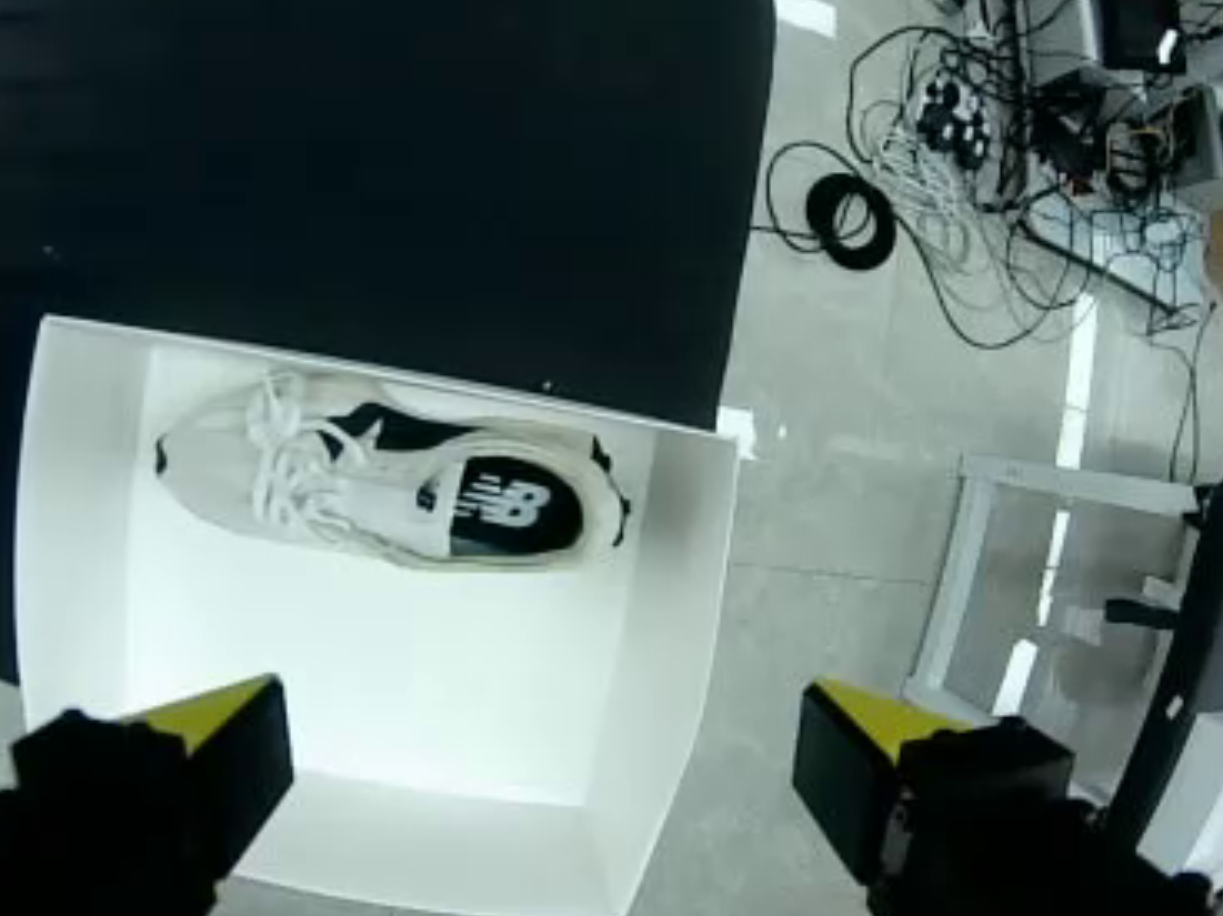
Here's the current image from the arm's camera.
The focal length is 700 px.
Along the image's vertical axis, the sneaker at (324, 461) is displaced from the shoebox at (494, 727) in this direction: up.
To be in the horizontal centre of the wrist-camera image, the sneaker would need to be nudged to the right.
